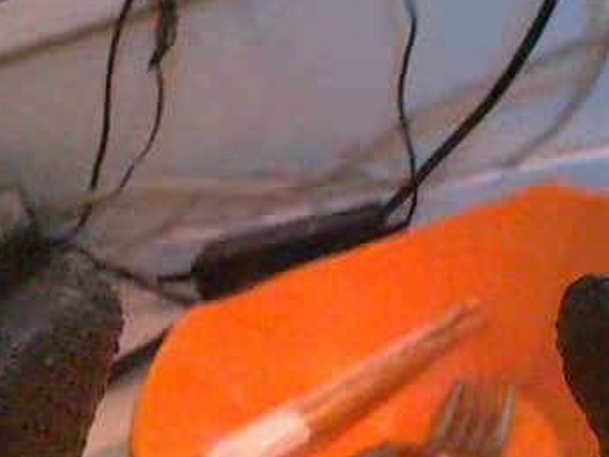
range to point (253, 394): 24.7 centimeters
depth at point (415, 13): 45.2 centimeters
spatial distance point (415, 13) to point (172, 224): 23.8 centimeters
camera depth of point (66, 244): 57.0 centimeters
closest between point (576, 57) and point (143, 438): point (143, 438)
